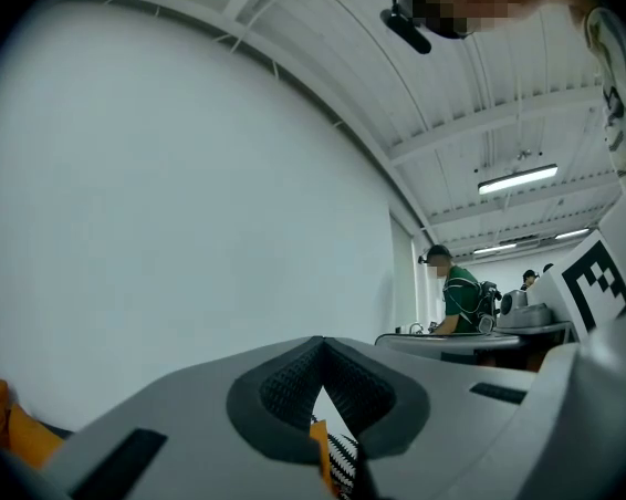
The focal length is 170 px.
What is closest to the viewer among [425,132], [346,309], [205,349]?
[205,349]

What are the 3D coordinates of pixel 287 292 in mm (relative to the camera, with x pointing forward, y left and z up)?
(698, 112, -182)

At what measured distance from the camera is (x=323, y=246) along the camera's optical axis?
35.91 inches

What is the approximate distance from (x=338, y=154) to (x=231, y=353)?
1452 millimetres

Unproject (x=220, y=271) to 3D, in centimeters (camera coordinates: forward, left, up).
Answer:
(53.2, 31.6, -7.2)

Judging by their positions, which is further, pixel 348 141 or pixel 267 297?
pixel 348 141

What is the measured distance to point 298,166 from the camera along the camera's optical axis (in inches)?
35.11

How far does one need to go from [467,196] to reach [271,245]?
3198 millimetres

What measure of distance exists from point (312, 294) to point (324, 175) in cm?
75.7

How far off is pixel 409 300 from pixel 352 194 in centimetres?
205.0

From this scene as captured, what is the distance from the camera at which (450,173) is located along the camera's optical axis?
1.787 m

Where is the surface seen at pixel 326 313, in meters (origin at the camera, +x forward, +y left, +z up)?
(0.833, -0.071, -0.331)

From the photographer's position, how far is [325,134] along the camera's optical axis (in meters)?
1.184

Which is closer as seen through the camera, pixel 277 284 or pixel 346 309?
pixel 277 284

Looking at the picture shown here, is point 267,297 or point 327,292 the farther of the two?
point 327,292

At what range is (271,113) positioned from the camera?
0.823 m

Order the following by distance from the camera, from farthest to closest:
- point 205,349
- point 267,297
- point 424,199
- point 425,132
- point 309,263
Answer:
1. point 424,199
2. point 425,132
3. point 309,263
4. point 267,297
5. point 205,349

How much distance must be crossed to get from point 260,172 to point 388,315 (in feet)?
4.796

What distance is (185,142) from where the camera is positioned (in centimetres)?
49.5

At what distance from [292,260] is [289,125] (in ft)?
2.740

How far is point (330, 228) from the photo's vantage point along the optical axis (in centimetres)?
98.4

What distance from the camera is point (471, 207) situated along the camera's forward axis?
2293mm

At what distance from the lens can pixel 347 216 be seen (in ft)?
3.759
